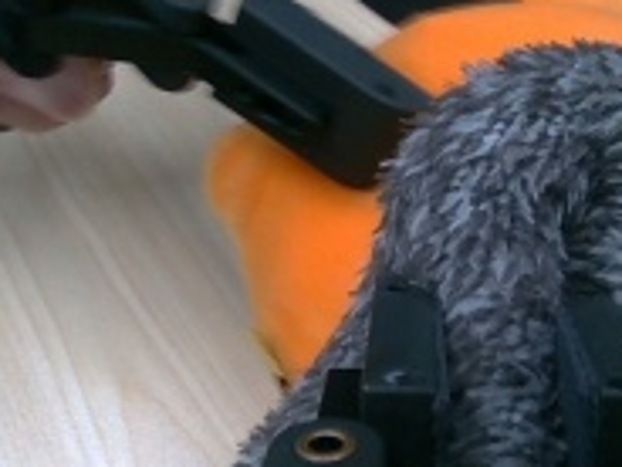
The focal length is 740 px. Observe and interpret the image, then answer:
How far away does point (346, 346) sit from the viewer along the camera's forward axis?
0.097 m

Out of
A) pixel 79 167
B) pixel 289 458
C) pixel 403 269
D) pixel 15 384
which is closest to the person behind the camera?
pixel 289 458

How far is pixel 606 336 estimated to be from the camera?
0.253ft

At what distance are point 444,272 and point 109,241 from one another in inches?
6.91

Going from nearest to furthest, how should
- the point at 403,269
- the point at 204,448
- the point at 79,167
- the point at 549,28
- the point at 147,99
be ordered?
the point at 403,269 → the point at 549,28 → the point at 204,448 → the point at 79,167 → the point at 147,99

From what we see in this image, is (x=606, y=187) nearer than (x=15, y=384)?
Yes

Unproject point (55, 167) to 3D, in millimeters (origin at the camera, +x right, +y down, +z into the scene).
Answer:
(-88, -23, 273)

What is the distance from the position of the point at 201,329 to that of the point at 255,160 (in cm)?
8.4

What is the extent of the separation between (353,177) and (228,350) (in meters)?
0.105

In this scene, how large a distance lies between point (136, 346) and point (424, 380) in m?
0.161

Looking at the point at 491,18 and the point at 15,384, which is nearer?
the point at 491,18

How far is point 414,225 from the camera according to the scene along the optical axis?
9.6 centimetres

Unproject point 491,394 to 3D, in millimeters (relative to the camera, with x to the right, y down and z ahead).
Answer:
(21, 18, 81)

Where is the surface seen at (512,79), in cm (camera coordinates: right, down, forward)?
(2.9, -2.2, 10.4)

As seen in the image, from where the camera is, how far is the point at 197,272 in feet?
0.769

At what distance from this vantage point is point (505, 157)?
0.095m

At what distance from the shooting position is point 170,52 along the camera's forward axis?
0.128m

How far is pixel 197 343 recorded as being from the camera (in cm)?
21.7

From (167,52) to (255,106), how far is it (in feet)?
0.062

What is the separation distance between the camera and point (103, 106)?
11.52 inches

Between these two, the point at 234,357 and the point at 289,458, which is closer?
the point at 289,458

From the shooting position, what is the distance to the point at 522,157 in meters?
0.095

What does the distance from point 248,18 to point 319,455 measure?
8.4 cm
